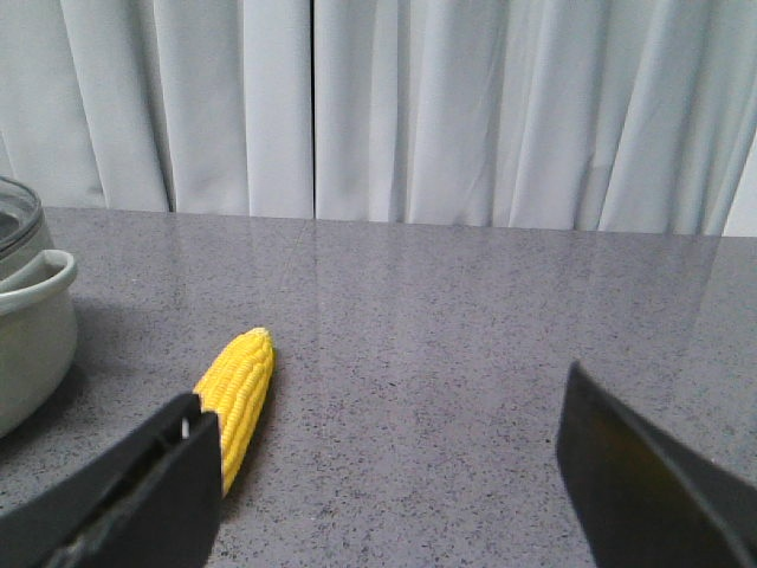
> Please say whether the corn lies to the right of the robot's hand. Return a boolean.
False
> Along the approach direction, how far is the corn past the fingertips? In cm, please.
Around 24.8 cm.
